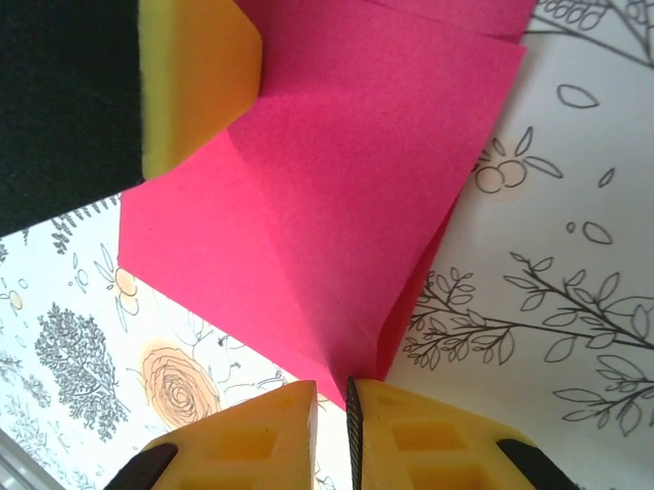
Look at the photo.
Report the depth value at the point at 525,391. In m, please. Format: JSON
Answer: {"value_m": 0.083}
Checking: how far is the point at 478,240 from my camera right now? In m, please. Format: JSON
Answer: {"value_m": 0.079}
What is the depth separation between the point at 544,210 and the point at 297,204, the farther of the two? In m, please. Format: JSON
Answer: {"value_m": 0.021}
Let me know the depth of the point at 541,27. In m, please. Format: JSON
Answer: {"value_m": 0.065}
